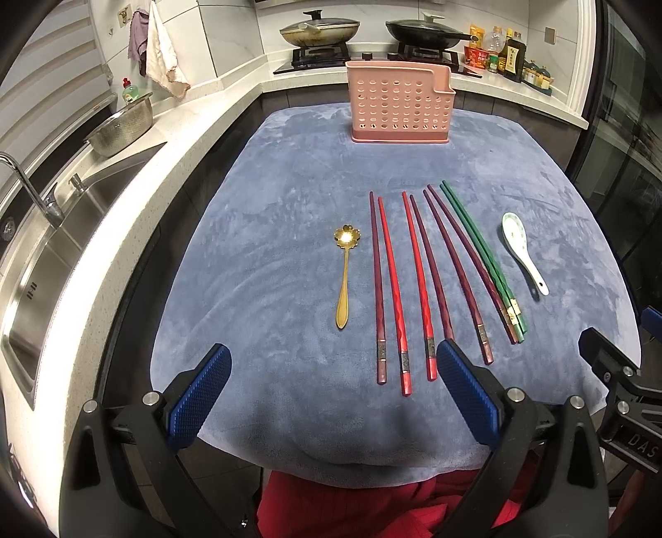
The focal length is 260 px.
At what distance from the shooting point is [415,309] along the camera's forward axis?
0.775 ft

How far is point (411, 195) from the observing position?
1.059 feet

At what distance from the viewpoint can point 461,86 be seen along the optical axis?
58.7cm

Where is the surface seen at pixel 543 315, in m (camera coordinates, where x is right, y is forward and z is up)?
(0.237, 0.208, -0.053)

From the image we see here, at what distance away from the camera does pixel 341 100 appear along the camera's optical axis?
2.288 ft

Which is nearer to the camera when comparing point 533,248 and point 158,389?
point 158,389

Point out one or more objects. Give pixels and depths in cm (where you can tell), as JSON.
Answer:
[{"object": "white stone counter", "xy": [232, 108], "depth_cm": 49.9}, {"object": "tap", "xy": [25, 182]}, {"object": "steel sink", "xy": [62, 231]}, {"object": "colander", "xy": [120, 128]}]

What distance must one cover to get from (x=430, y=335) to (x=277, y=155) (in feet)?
1.26

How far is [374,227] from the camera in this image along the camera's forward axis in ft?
0.97

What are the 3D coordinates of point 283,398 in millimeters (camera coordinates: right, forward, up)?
(-43, 201, -114)

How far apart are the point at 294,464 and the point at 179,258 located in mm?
371

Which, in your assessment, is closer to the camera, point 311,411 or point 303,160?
point 311,411

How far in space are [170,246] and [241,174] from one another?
0.562 feet

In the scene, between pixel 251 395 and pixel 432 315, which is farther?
pixel 432 315

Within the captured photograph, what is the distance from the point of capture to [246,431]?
18.5cm

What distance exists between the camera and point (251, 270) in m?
0.28

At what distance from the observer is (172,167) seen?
33.6cm

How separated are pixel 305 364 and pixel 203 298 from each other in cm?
14.4
